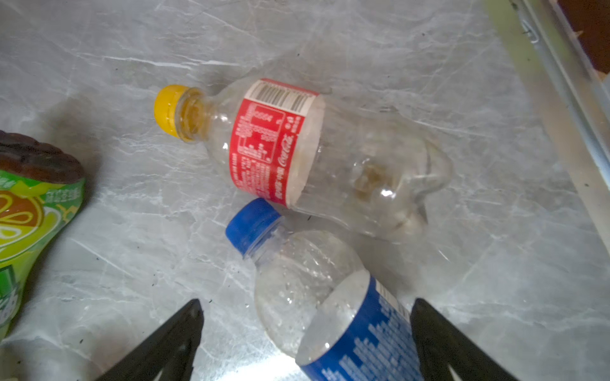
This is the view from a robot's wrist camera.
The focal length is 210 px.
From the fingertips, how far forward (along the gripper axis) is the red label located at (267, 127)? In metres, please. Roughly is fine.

0.04 m

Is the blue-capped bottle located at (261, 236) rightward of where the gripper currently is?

no

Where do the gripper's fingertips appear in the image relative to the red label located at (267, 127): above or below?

below

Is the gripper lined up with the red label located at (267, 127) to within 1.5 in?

no

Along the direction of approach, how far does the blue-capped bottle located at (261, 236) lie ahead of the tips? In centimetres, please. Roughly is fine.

3 cm

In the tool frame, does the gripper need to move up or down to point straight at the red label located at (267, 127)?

up

